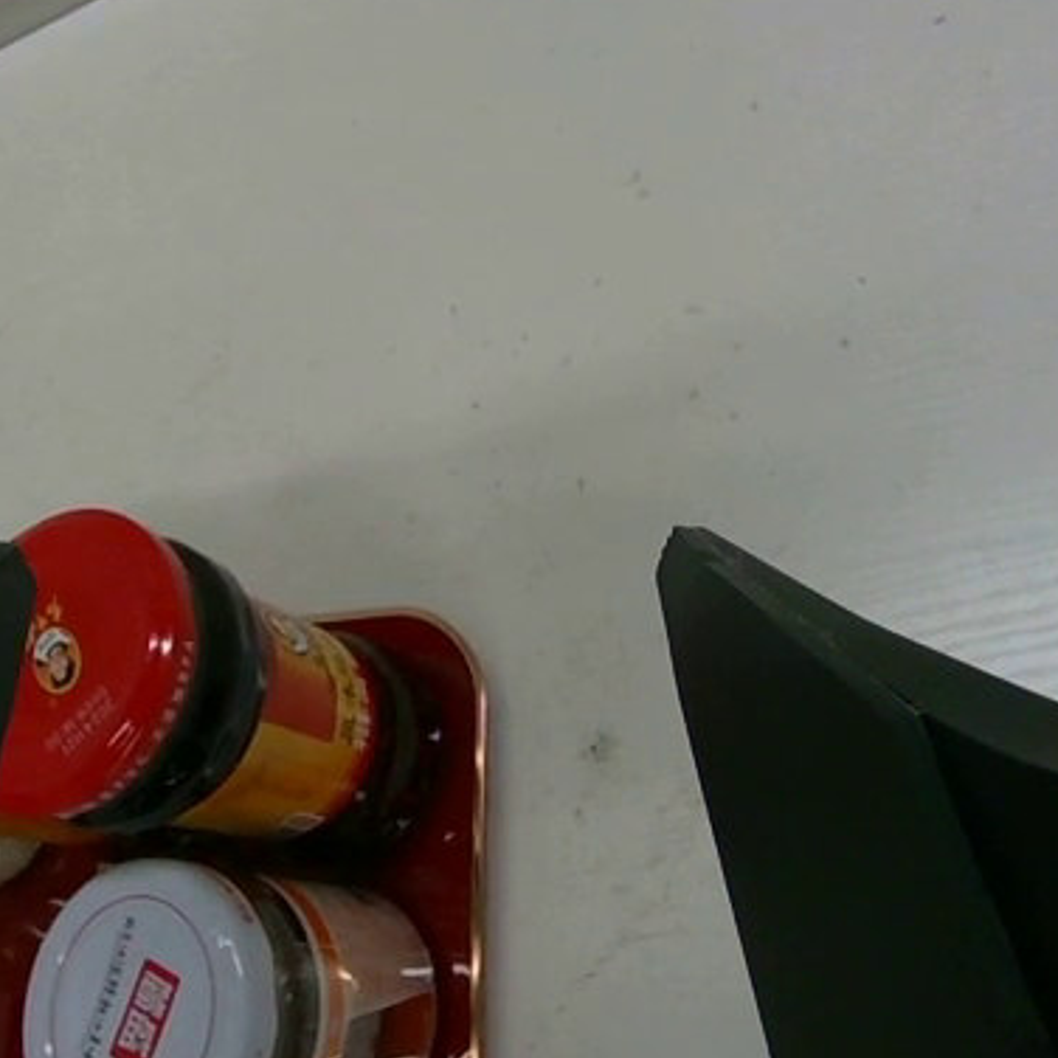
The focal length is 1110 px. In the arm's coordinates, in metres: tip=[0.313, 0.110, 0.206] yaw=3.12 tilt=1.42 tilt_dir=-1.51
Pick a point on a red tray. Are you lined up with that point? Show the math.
Red tray: pixel (434, 873)
Spot straight below the gripper: (700, 800)
Gap right in the picture ≈ -0.076 m
Gap up in the picture ≈ -0.014 m
Picture right, in the arm's axes = (cos(yaw), sin(yaw)) = (cos(3.12), sin(3.12)) = (-1.000, 0.022)
Picture up, in the arm's axes = (-sin(yaw), cos(yaw)) = (-0.022, -1.000)
Move = gap right × picture right + gap up × picture up = -0.076 × (-1.000, 0.022) + (-0.014) × (-0.022, -1.000) = (0.076, 0.012) m
New position = tip + move = (0.313, 0.110) + (0.076, 0.012) = (0.389, 0.122) m
Distance to move = √(0.076² + 0.012²) = 0.077 m
Lined up (within 0.02 m)? 0.077 ≥ 0.02, so no
